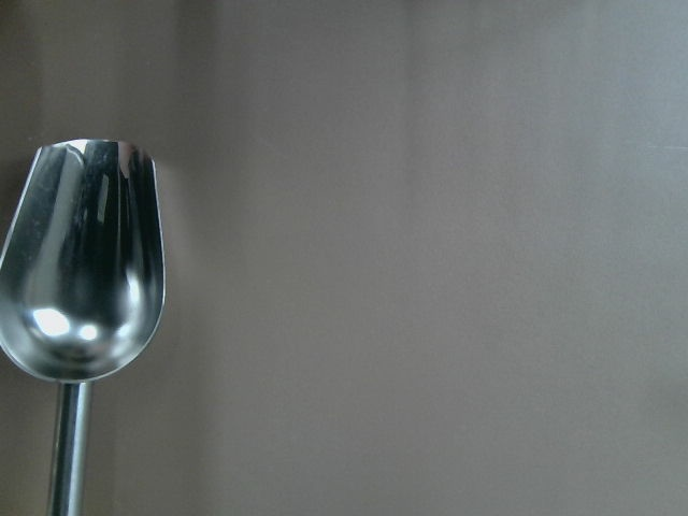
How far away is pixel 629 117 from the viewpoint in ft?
1.174

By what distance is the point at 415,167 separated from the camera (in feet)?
1.132

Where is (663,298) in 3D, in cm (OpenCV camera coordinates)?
(23.8, 3.1, 37.1)

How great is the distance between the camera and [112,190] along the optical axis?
312 millimetres

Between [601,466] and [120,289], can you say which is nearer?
[120,289]

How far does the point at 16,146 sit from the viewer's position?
31.8cm

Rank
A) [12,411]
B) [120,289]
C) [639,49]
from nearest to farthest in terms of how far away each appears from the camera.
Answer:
[120,289], [12,411], [639,49]

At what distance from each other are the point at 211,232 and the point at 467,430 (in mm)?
231

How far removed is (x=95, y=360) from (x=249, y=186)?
145mm

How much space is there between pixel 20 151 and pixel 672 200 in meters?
0.453

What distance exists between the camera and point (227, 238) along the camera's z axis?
0.336m

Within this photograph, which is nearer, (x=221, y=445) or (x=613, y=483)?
(x=221, y=445)

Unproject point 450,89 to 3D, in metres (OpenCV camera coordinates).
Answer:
(0.073, -0.115, 0.344)

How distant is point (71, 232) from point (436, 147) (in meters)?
0.243

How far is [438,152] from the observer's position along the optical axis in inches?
13.62

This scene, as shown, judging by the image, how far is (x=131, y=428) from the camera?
0.339 metres

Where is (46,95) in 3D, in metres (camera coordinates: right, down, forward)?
(-0.191, -0.103, 0.318)

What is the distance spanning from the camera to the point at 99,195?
31.0cm

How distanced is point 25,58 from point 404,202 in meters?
0.262

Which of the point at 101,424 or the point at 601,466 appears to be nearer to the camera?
the point at 101,424

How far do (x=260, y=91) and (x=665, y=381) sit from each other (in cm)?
36.6

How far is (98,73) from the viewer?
32.0 cm

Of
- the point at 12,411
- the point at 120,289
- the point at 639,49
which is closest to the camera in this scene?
the point at 120,289
